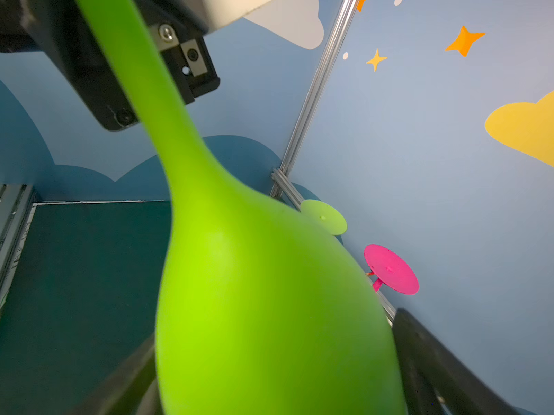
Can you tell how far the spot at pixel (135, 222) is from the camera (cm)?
62.3 cm.
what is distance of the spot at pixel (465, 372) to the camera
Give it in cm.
6.6 cm.
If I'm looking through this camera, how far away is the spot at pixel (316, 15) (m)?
0.645 m.
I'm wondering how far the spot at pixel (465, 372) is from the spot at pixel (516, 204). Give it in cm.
51.0 cm.
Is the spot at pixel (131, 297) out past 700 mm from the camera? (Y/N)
N.
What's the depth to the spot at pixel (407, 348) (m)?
0.086 m.
